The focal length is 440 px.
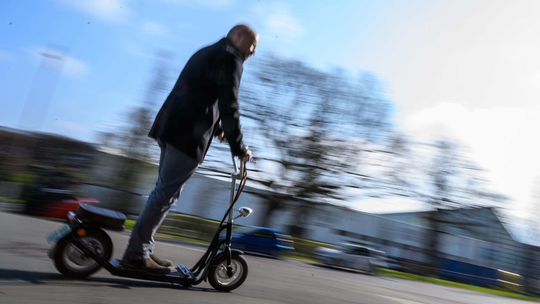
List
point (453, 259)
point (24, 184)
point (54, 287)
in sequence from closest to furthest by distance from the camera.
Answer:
1. point (54, 287)
2. point (24, 184)
3. point (453, 259)

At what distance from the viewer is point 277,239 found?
18766 millimetres

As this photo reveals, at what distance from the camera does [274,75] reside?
22.5 metres

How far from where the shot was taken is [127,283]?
134 inches

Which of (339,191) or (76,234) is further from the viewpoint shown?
(339,191)

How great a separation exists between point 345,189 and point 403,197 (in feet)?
9.41

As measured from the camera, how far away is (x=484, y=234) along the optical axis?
25406 millimetres

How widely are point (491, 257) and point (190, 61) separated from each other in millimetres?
39707

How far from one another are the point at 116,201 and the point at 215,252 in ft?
70.3

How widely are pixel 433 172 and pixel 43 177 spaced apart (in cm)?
1846

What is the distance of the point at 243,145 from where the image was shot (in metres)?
3.53

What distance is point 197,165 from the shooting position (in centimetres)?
339

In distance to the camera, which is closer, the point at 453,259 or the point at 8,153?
the point at 8,153

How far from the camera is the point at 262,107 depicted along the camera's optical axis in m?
22.7

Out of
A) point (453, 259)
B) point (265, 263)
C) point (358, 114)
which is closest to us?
point (265, 263)

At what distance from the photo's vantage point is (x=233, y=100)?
3.32 meters

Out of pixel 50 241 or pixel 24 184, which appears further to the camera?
pixel 24 184

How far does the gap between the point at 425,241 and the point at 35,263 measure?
27.1 m

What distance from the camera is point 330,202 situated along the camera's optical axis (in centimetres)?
2286

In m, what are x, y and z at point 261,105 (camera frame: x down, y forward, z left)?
(-2.39, 22.69, 0.41)

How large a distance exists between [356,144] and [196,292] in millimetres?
18919

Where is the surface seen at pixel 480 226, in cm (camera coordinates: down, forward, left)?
(425, 2533, -1202)

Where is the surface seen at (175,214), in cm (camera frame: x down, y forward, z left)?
(319, 2269, 484)
